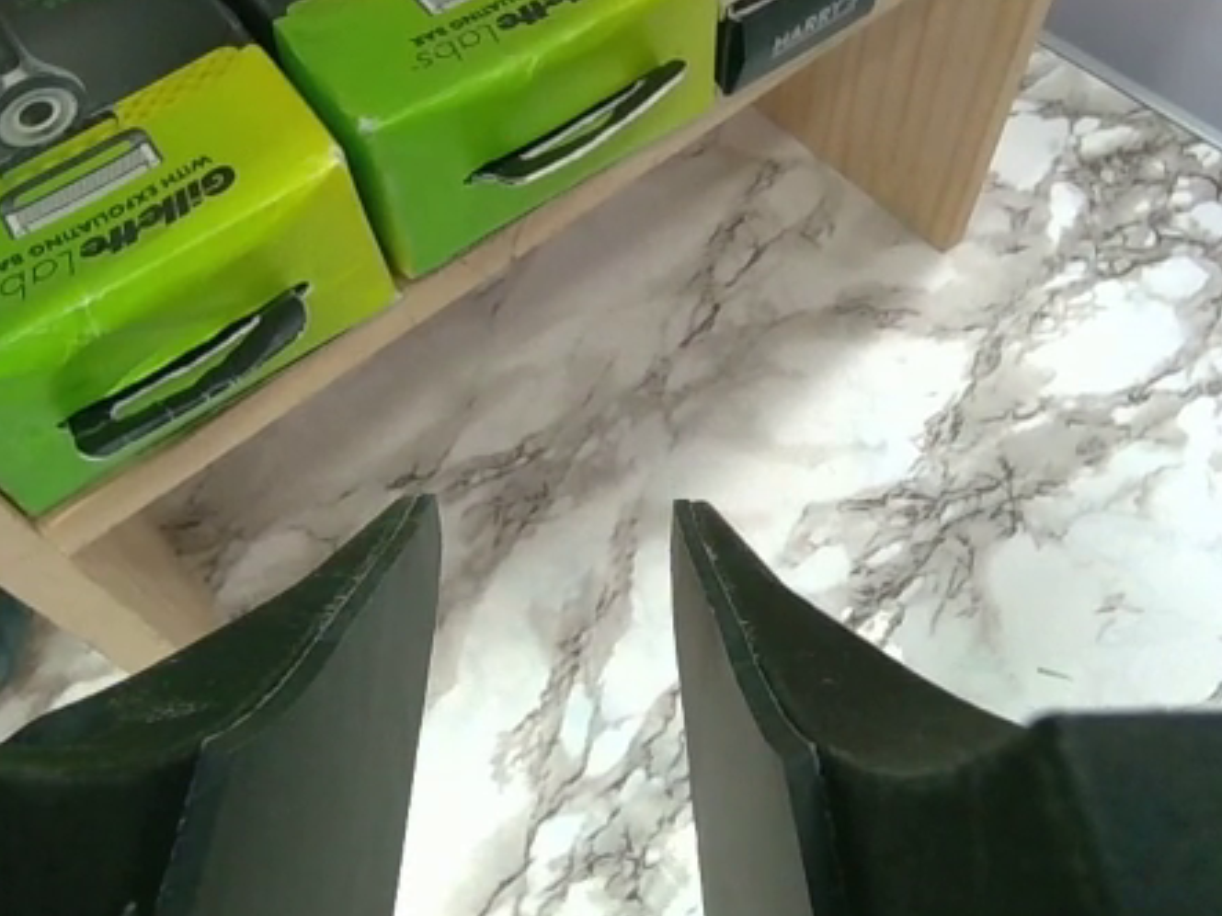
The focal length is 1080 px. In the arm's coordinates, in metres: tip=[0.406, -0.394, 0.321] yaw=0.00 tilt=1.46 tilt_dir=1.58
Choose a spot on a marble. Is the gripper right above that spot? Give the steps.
Marble: at (1129, 448)
Going straight down, the gripper lands at: (612, 886)
Offset right in the picture: about 0.230 m
Offset up in the picture: about 0.175 m
Picture right, in the arm's axes = (cos(yaw), sin(yaw)) = (cos(0.00), sin(0.00)) = (1.000, 0.000)
Picture up, in the arm's axes = (-sin(yaw), cos(yaw)) = (0.000, 1.000)
Move = offset right * picture right + offset up * picture up = 0.230 * (1.000, 0.000) + 0.175 * (0.000, 1.000) = (0.230, 0.175) m
Goal = tip + move = (0.406, -0.394) + (0.230, 0.175) = (0.636, -0.219) m
Distance to move = sqrt(0.230^2 + 0.175^2) = 0.289 m
Lined up (within 0.02 m)? 0.289 >= 0.02, so no
